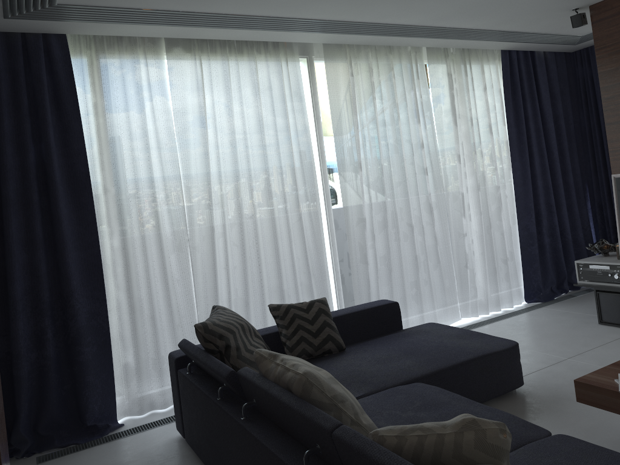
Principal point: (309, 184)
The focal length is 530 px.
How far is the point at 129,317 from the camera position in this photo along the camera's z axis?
3.57 meters

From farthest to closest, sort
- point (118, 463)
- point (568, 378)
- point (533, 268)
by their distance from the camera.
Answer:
point (533, 268)
point (568, 378)
point (118, 463)

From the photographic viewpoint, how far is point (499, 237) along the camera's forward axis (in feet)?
17.1

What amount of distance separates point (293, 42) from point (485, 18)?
152cm

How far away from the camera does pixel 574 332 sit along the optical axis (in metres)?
4.23

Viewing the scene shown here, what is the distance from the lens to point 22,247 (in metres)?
3.26

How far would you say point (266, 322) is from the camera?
13.2ft

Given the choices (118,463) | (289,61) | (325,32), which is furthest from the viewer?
(289,61)

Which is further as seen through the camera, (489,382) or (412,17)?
(412,17)

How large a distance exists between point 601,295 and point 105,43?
4.25 m

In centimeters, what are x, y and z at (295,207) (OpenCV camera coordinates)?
(-12, 18, 423)

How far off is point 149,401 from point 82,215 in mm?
1336

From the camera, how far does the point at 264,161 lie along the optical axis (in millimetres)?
4106

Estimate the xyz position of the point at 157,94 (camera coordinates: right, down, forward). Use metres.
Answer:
(-1.08, -0.64, 3.81)

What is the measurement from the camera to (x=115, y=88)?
3.70m

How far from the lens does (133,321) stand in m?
3.57

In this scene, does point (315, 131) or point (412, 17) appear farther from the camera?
point (315, 131)

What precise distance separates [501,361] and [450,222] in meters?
1.93

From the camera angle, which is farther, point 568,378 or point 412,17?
point 412,17

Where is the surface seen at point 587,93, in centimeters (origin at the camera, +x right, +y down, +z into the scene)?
(300, -99, 578)

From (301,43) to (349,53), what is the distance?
1.36 feet

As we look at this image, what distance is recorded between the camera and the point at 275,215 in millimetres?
4126

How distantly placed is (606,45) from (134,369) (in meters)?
4.21
